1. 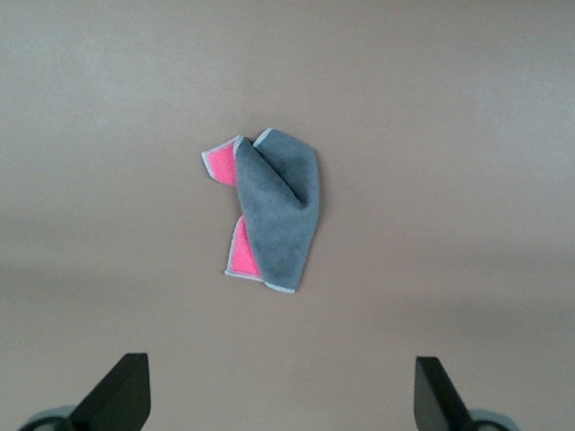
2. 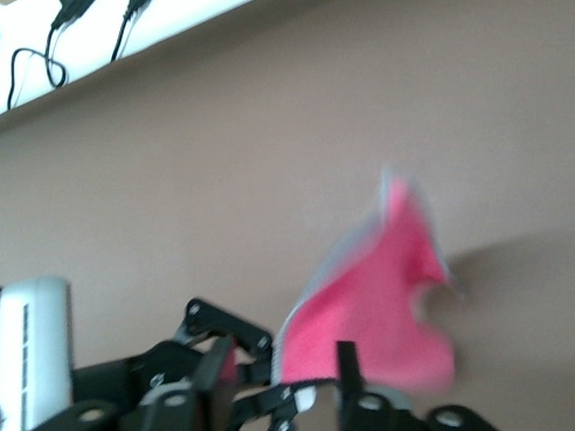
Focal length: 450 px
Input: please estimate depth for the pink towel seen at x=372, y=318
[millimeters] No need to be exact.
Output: 248 mm.
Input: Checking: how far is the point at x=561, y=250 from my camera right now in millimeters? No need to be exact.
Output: 444 mm.
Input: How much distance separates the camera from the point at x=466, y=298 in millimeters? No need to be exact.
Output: 481 mm.
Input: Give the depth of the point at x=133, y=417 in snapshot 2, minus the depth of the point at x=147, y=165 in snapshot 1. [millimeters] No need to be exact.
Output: -468 mm.
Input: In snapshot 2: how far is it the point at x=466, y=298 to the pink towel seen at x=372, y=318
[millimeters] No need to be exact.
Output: 279 mm.
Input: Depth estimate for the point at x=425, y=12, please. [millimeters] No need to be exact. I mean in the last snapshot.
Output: 526 mm.
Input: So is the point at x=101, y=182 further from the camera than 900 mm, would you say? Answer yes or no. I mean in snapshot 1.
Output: No.
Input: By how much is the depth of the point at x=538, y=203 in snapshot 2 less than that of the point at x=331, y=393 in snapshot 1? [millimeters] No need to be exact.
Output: 166 mm.
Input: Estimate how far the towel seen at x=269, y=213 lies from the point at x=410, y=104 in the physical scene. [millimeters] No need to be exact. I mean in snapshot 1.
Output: 222 mm.
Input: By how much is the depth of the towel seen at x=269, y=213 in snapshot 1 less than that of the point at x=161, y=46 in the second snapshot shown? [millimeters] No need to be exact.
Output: 148 mm.
